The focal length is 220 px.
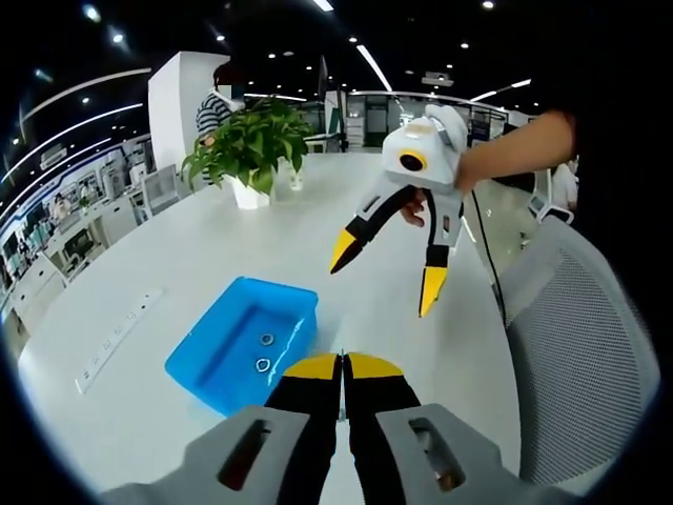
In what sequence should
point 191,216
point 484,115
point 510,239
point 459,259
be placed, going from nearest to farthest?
point 459,259 < point 191,216 < point 510,239 < point 484,115

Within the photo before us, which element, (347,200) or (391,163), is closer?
(391,163)

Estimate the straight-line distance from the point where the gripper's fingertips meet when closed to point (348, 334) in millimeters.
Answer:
155

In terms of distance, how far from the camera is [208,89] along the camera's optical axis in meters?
2.116

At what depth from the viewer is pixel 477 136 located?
447.0 centimetres

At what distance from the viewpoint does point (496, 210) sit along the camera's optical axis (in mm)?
2705

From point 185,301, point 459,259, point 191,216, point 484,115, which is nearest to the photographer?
point 185,301

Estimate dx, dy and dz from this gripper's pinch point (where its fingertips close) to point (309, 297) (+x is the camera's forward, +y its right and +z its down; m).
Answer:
(0.138, -0.041, -0.008)

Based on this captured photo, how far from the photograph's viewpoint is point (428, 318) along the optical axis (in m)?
0.276

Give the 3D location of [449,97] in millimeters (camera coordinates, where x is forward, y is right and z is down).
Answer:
(4348, 2885, -4174)

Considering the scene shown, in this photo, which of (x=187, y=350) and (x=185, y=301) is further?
(x=185, y=301)

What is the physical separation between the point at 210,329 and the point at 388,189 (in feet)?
0.875

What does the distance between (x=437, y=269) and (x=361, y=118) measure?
631.7 centimetres

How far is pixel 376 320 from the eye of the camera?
0.922 ft

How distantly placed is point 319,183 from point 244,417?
87.4 centimetres

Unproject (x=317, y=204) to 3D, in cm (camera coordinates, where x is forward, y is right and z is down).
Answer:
(64.8, -7.3, -14.5)

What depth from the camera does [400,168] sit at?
0.675ft

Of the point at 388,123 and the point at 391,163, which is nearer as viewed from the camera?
the point at 391,163

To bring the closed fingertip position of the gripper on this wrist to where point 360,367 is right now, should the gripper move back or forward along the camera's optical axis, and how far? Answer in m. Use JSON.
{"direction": "back", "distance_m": 0.024}

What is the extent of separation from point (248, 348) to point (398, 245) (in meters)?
0.328

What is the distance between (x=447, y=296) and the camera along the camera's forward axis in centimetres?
30.8

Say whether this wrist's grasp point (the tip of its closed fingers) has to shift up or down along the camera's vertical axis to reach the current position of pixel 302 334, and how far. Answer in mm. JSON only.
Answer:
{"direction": "down", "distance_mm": 28}

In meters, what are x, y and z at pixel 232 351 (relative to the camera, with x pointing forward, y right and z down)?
(0.235, -0.136, 0.123)

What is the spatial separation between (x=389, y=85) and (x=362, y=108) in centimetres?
103.7

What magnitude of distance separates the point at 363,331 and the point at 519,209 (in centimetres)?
395.9

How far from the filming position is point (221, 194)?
85.7cm

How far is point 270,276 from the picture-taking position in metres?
0.368
